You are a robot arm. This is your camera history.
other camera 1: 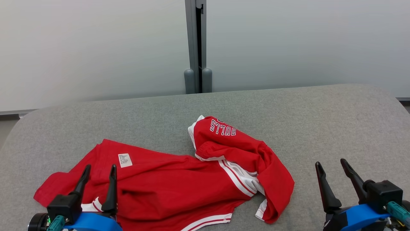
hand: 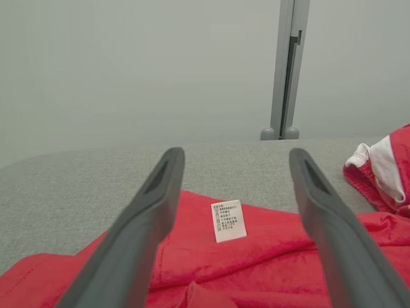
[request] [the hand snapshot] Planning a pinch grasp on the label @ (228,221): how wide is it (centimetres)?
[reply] about 2.5 cm
